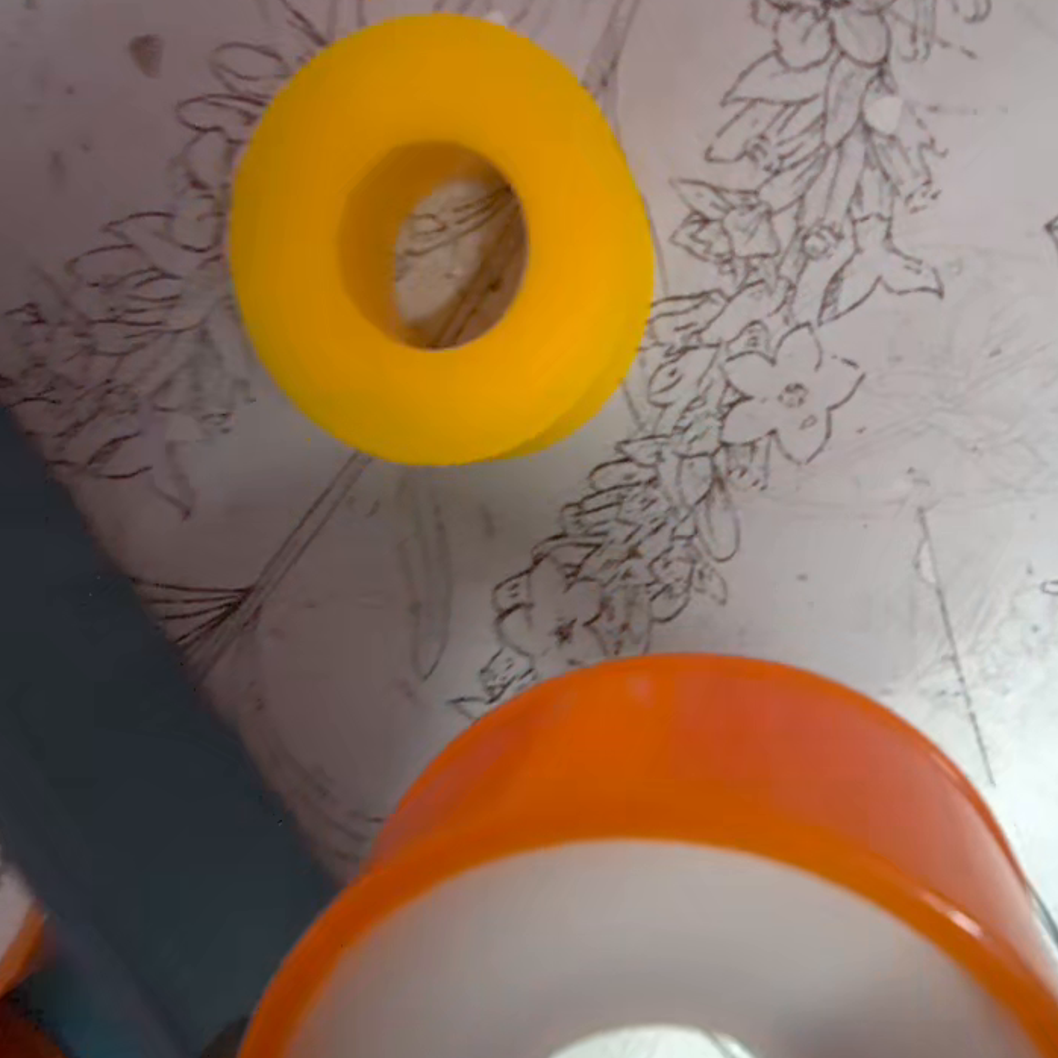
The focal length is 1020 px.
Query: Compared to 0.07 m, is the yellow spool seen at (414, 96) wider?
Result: No.
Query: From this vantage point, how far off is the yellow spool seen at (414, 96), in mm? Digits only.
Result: 139
